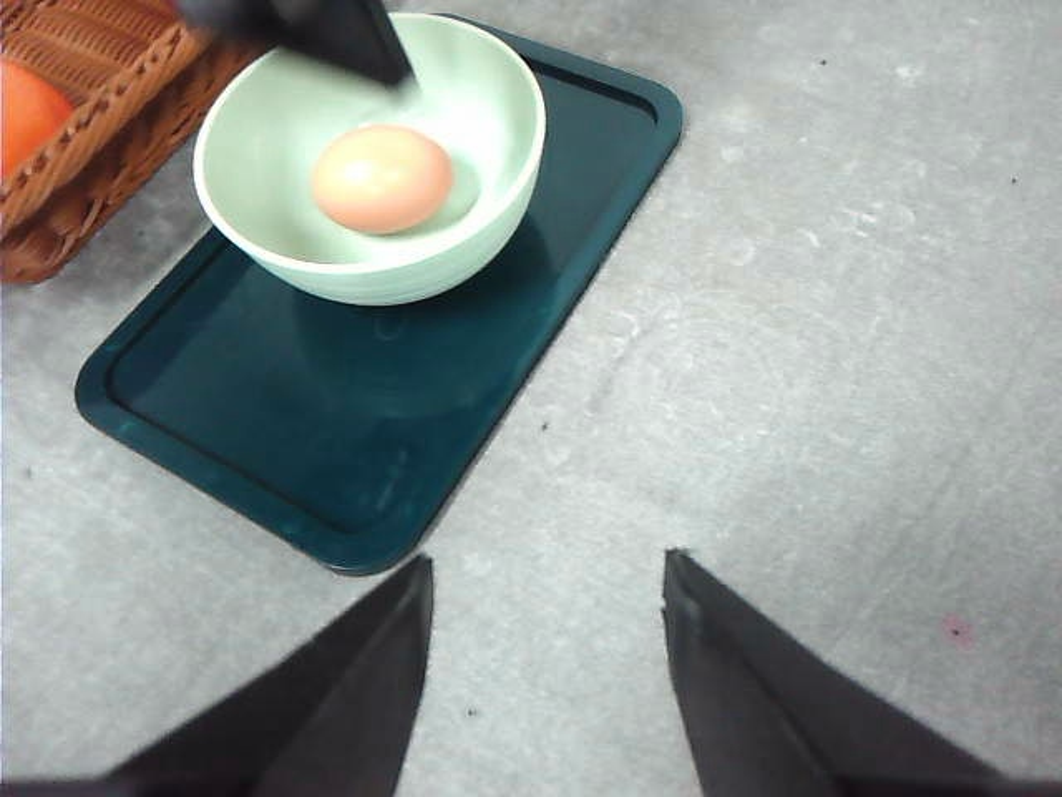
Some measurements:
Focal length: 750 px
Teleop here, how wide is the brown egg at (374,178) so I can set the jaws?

Best guess: 5.7 centimetres.

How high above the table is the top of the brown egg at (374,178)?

Its top is 4.8 centimetres up.

